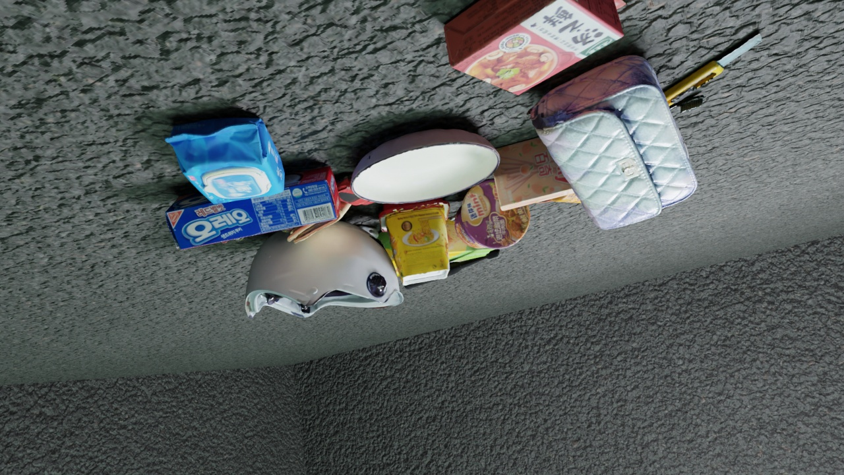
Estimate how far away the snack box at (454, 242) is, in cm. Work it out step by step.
Opposite edges: (377, 237), (497, 254)
True size parallel to the image plane ≈ 23.3 cm
Size in pixels = √((497 − 377)² + (254 − 237)²) = 121 px
Focal length ≈ 610 px
Distance = focal length × true size ÷ size in pixels = 610 × 23.3 ÷ 121 = 117.5 cm
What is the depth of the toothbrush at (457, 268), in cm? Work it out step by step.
Opposite edges: (406, 287), (498, 249)
True size parallel to the image plane ≈ 18.8 cm
Size in pixels = √((498 − 406)² + (287 − 249)²) = 100 px
Distance = focal length × true size ÷ size in pixels = 610 × 18.8 ÷ 100 = 114.7 cm
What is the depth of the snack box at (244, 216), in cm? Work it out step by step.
Opposite edges: (168, 227), (337, 191)
True size parallel to the image plane ≈ 21.7 cm
Size in pixels = √((337 − 168)² + (227 − 191)²) = 173 px
Distance = focal length × true size ÷ size in pixels = 610 × 21.7 ÷ 173 = 76.5 cm
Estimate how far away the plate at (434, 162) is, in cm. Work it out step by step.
Opposite edges: (350, 179), (498, 153)
True size parallel to the image plane ≈ 19.2 cm
Size in pixels = √((498 − 350)² + (179 − 153)²) = 150 px
Distance = focal length × true size ÷ size in pixels = 610 × 19.2 ÷ 150 = 78.1 cm
